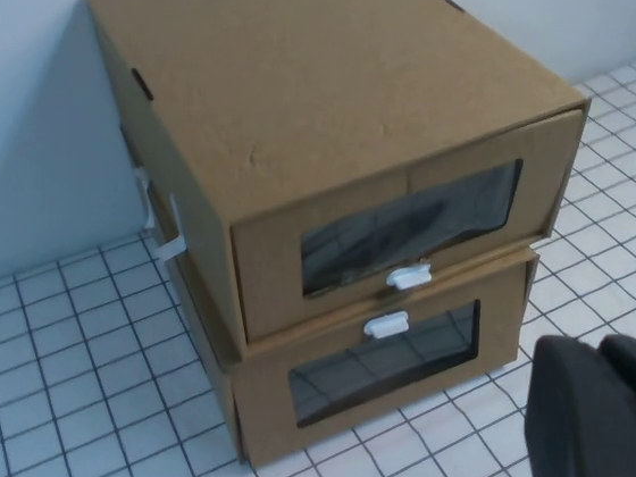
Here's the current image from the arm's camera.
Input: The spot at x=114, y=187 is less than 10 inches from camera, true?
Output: no
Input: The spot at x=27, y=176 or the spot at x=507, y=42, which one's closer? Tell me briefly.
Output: Closer: the spot at x=507, y=42
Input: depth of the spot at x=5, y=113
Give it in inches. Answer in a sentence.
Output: The depth is 25.3 inches.
